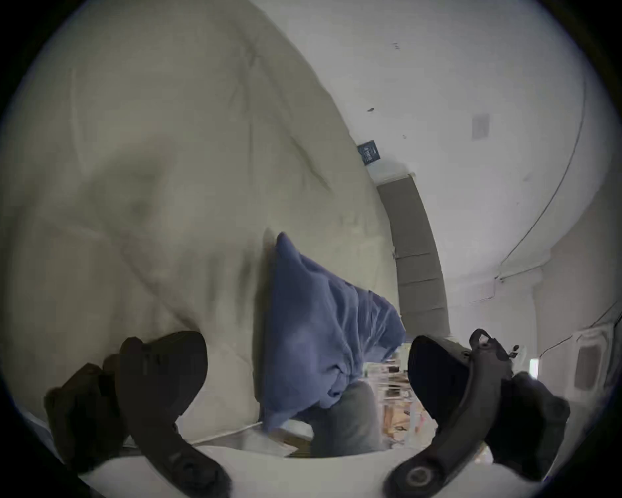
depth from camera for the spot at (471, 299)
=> 2.844 metres
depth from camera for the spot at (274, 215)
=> 0.172 metres
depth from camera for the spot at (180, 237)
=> 0.089 metres
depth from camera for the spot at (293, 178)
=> 0.216 metres
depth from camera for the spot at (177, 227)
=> 0.088 metres
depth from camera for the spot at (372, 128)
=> 0.995 metres
